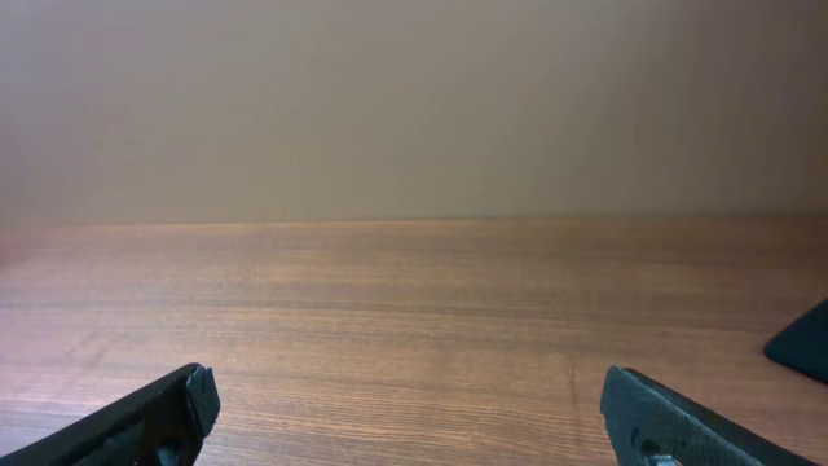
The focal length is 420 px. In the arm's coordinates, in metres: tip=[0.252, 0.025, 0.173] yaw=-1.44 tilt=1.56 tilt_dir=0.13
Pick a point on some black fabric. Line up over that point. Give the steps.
Black fabric: at (797, 347)
Where the gripper would land: below the picture
Gap right in the picture ~ 0.300 m
Gap up in the picture ~ 0.198 m
Picture right, in the arm's axes = (cos(yaw), sin(yaw)) = (cos(-1.44), sin(-1.44)) = (0.130, -0.991)
Picture up, in the arm's axes = (-sin(yaw), cos(yaw)) = (0.991, 0.130)
Move = gap right * picture right + gap up * picture up = 0.300 * (0.130, -0.991) + 0.198 * (0.991, 0.130) = (0.235, -0.272) m
New position = tip + move = (0.252, 0.025) + (0.235, -0.272) = (0.487, -0.247) m
Length of the move = sqrt(0.235**2 + (-0.272)**2) = 0.359 m
Lined up to begin with (within 0.02 m)? 0.359 >= 0.02, so no
